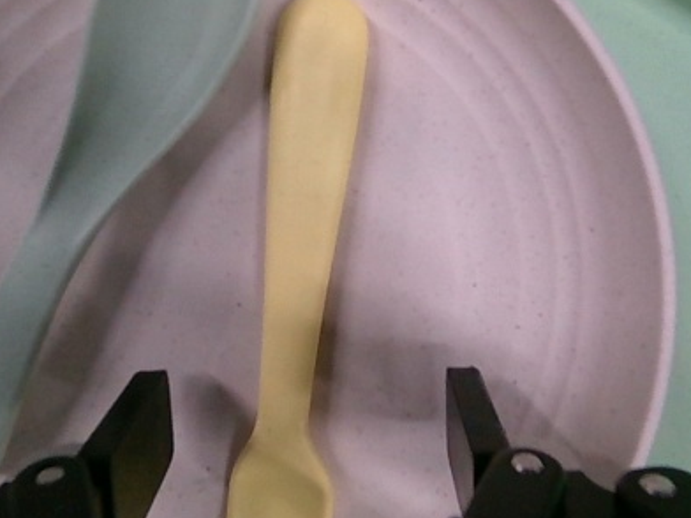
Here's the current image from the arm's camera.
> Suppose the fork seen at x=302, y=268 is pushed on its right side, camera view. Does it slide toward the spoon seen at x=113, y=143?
yes
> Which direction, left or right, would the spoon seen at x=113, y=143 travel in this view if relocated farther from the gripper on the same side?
left
